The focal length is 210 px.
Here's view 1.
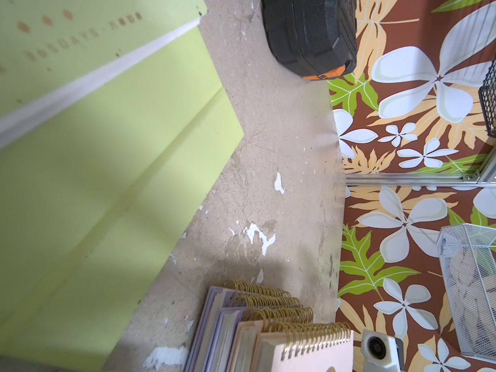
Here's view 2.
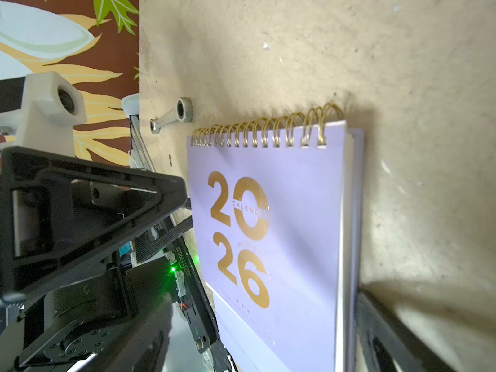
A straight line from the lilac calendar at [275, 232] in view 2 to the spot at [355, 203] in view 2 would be 4.5cm long.
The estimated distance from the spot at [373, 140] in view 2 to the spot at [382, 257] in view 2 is 4.4cm.
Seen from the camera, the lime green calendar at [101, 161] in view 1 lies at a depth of 7.0cm.
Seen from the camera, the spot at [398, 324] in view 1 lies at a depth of 55.8cm.
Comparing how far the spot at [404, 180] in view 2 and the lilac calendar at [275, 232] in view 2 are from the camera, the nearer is the spot at [404, 180] in view 2.
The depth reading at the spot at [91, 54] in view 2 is 34.1cm.
